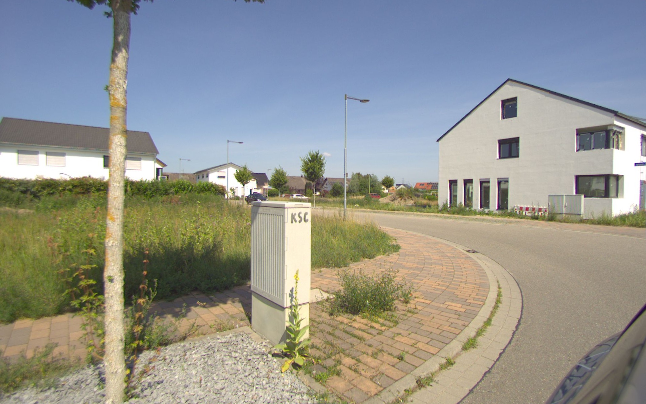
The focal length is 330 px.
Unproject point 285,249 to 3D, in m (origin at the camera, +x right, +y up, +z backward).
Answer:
(-0.71, -1.08, -7.22)

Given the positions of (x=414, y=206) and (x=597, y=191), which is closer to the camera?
(x=597, y=191)

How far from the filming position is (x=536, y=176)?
892 inches

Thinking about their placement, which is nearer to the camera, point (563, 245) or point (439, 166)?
point (563, 245)

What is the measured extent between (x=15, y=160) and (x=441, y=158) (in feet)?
132

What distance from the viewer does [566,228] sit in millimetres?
14726

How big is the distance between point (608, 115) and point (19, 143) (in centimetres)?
4750

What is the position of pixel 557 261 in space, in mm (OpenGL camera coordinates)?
(5883, -1499, -8221)

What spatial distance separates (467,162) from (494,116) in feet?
12.7

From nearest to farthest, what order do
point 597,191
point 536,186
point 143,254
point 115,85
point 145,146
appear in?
point 115,85
point 143,254
point 597,191
point 536,186
point 145,146

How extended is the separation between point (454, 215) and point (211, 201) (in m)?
17.3

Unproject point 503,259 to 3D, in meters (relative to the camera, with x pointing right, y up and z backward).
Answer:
(4.69, -1.50, -8.45)

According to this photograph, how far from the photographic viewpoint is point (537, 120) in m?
22.6

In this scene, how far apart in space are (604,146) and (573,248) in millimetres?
14032

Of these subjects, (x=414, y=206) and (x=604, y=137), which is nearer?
(x=604, y=137)

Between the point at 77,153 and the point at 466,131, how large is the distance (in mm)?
38511

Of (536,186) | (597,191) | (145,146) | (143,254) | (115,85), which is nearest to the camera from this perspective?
(115,85)

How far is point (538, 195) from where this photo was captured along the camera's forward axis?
22622mm

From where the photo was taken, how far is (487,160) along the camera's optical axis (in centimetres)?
2561

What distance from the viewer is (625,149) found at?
779 inches

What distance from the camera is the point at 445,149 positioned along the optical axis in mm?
28715

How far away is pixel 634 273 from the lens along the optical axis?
6775 millimetres

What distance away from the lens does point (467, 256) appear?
29.3ft
